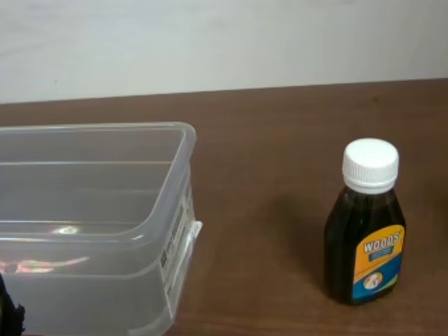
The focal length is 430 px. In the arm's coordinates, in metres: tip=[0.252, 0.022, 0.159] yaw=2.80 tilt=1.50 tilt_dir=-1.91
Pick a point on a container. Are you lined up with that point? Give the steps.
Container: pixel (53, 204)
Going straight down, the gripper lands: below the picture
Error right in the picture ≈ -0.164 m
Error up in the picture ≈ 0.245 m
Picture right, in the arm's axes = (cos(yaw), sin(yaw)) = (cos(2.80), sin(2.80)) = (-0.942, 0.335)
Picture up, in the arm's axes = (-sin(yaw), cos(yaw)) = (-0.335, -0.942)
Move = error right × picture right + error up × picture up = -0.164 × (-0.942, 0.335) + 0.245 × (-0.335, -0.942) = (0.072, -0.286) m
Goal = tip + move = (0.252, 0.022) + (0.072, -0.286) = (0.324, -0.264) m
Length of the move = √(0.072² + (-0.286)²) = 0.295 m
Lined up (within 0.02 m)? 0.295 ≥ 0.02, so no
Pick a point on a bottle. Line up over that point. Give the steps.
Bottle: pixel (365, 225)
Going straight down, the gripper lands: below the picture
Error right in the picture ≈ 0.080 m
Error up in the picture ≈ 0.131 m
Picture right, in the arm's axes = (cos(yaw), sin(yaw)) = (cos(2.80), sin(2.80)) = (-0.942, 0.335)
Picture up, in the arm's axes = (-sin(yaw), cos(yaw)) = (-0.335, -0.942)
Move = error right × picture right + error up × picture up = 0.080 × (-0.942, 0.335) + 0.131 × (-0.335, -0.942) = (-0.119, -0.097) m
Goal = tip + move = (0.252, 0.022) + (-0.119, -0.097) = (0.133, -0.075) m
Length of the move = √((-0.119)² + (-0.097)²) = 0.154 m
Already lined up (within 0.02 m)? 0.154 ≥ 0.02, so no
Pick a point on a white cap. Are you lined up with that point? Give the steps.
White cap: pixel (370, 156)
Going straight down, the gripper lands: below the picture
Error right in the picture ≈ 0.083 m
Error up in the picture ≈ 0.142 m
Picture right, in the arm's axes = (cos(yaw), sin(yaw)) = (cos(2.80), sin(2.80)) = (-0.942, 0.335)
Picture up, in the arm's axes = (-sin(yaw), cos(yaw)) = (-0.335, -0.942)
Move = error right × picture right + error up × picture up = 0.083 × (-0.942, 0.335) + 0.142 × (-0.335, -0.942) = (-0.126, -0.106) m
Goal = tip + move = (0.252, 0.022) + (-0.126, -0.106) = (0.126, -0.084) m
Length of the move = √((-0.126)² + (-0.106)²) = 0.165 m
Lined up (within 0.02 m)? 0.165 ≥ 0.02, so no
